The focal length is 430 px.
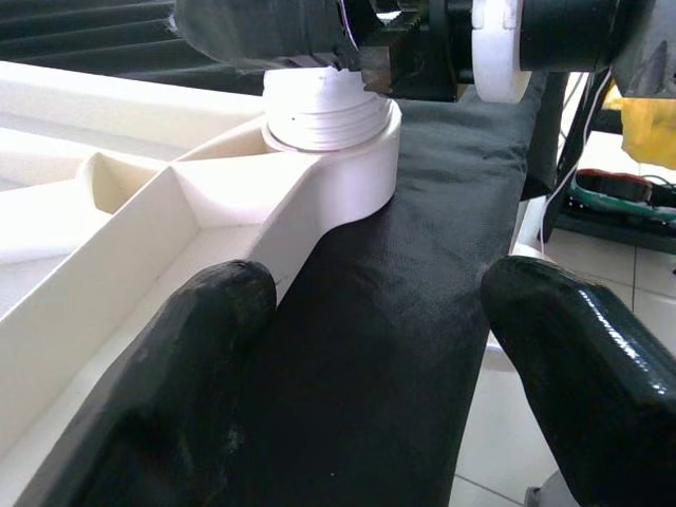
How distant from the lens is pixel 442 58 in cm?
9.8

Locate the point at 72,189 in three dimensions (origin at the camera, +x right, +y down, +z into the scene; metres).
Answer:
(-0.098, -0.023, 0.156)

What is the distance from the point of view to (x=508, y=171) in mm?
200

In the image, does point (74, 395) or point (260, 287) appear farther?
point (74, 395)

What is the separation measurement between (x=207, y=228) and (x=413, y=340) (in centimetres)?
9.7

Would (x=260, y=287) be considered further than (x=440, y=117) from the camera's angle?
No

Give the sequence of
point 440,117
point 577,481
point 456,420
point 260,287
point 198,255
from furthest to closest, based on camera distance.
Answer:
point 440,117 → point 198,255 → point 456,420 → point 260,287 → point 577,481

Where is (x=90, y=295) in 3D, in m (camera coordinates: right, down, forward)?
(-0.080, 0.014, 0.137)

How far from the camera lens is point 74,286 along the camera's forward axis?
130mm

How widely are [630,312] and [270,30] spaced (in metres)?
0.092

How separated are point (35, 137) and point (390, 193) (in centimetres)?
16.4

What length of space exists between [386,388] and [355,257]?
58 millimetres

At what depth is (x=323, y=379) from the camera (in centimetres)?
13.9

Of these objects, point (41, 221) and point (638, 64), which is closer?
point (638, 64)

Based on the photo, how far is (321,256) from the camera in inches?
7.01

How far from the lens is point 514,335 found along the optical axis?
0.282ft

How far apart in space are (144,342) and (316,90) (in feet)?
0.331

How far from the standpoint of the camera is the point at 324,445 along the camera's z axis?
12.5 centimetres

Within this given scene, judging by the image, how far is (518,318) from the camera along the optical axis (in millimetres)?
84

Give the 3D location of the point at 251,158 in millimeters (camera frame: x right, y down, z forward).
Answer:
(-33, -34, 155)

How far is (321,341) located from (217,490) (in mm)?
81

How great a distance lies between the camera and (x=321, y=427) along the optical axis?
0.422ft

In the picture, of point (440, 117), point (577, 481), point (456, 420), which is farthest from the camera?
point (440, 117)
